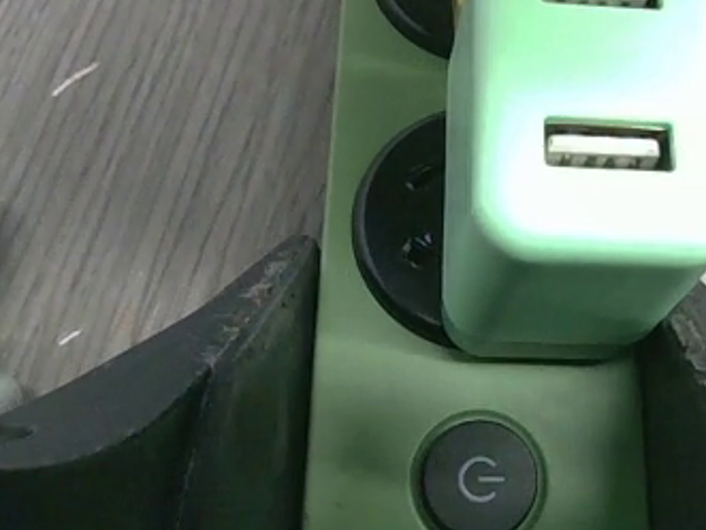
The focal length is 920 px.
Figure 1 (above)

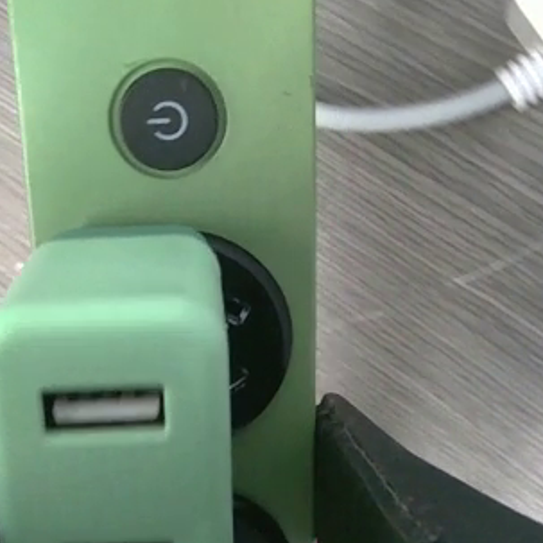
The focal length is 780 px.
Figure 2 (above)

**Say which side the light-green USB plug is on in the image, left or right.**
Left

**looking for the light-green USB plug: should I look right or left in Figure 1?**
Right

